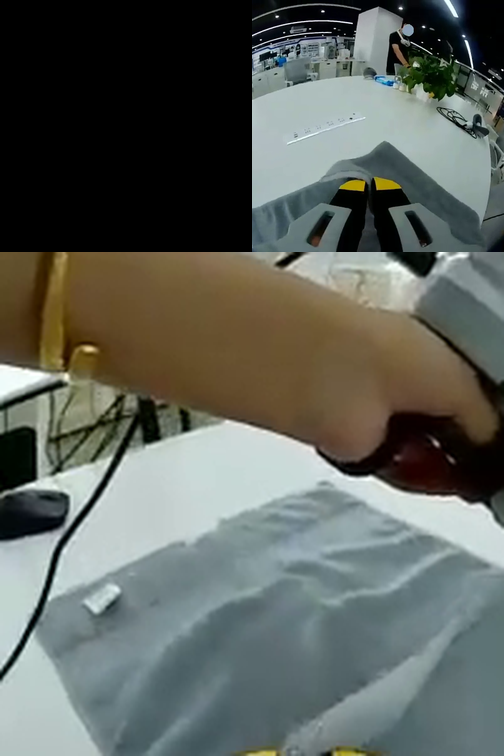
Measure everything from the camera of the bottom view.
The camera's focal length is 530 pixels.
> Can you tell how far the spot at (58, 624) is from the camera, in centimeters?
It's about 40.0 cm away.
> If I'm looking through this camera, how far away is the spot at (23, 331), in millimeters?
It's roughly 155 mm from the lens.
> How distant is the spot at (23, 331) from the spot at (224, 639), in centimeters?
Approximately 27.5 cm.
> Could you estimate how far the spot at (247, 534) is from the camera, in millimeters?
It's 501 mm away.
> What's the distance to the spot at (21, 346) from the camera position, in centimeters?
Somewhere near 15.9 cm.
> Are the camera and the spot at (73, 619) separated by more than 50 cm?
no
